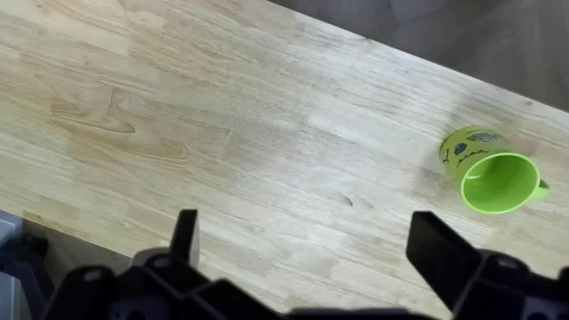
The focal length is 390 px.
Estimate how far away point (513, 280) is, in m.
0.108
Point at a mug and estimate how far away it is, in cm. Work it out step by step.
Pixel: (492, 173)
Edges: (462, 128), (517, 207)
Size in the image = √((517 − 462)² + (207 − 128)²) = 96 px
True size ≈ 12.3 cm
Depth = focal length × true size / size in the image = 390 × 12.3 / 96 = 50.0 cm
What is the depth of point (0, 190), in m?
0.748
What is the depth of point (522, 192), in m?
0.495
